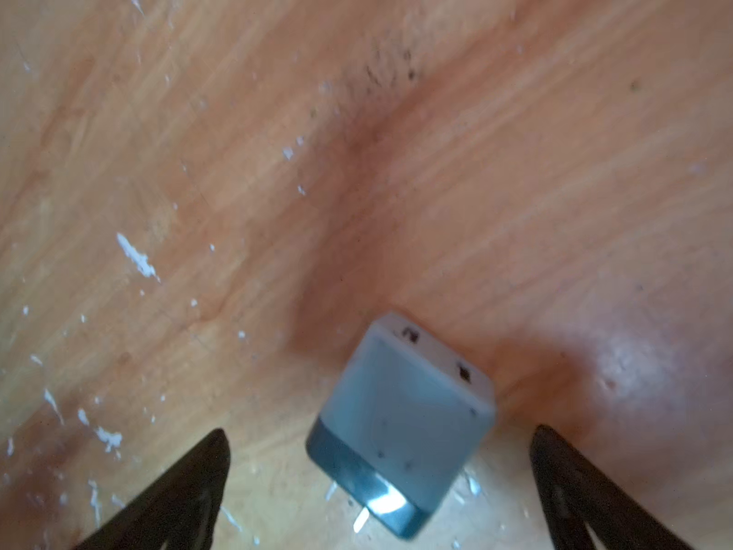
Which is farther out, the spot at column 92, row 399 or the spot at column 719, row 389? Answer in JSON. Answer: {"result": "spot at column 92, row 399"}
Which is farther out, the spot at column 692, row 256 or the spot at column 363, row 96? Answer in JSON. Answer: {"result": "spot at column 363, row 96"}
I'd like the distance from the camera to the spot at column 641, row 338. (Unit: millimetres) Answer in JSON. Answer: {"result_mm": 82}
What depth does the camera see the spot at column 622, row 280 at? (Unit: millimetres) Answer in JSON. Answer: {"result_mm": 83}
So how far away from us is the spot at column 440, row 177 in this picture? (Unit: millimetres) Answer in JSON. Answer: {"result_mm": 97}
